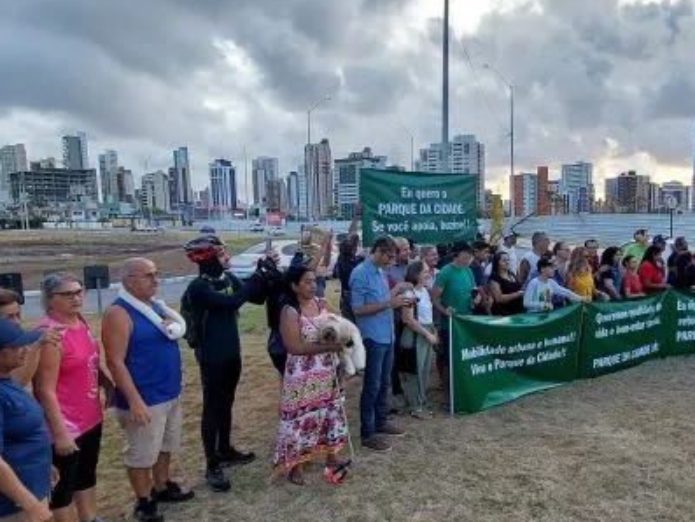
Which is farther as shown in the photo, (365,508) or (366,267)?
(366,267)

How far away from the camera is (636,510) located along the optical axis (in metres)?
3.72

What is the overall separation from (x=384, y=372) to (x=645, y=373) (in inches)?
153

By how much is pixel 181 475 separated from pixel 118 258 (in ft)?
102

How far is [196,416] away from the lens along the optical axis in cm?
646

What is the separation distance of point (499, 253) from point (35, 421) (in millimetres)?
5286

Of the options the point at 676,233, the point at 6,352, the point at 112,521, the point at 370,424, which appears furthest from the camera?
the point at 676,233

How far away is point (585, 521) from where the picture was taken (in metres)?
3.65

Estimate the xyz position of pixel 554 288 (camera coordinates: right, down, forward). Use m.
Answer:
(2.51, 0.33, 6.66)

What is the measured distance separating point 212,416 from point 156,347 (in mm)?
903

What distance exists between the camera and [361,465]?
4842mm

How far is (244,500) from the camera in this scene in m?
4.40

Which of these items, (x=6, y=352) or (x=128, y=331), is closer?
(x=6, y=352)

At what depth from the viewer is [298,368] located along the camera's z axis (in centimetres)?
443

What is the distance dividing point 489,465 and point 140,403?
2698 millimetres

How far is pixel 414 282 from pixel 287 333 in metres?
1.80

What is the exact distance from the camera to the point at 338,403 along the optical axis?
468cm

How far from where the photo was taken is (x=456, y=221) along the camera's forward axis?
756 centimetres

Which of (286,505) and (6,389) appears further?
(286,505)

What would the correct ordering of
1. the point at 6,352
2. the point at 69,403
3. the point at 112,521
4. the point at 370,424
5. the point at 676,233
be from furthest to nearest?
1. the point at 676,233
2. the point at 370,424
3. the point at 112,521
4. the point at 69,403
5. the point at 6,352

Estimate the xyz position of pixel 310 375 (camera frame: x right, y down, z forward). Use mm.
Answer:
(-253, 872, 4462)

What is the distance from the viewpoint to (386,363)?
5263mm

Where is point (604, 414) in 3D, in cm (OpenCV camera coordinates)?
(267, 160, 561)
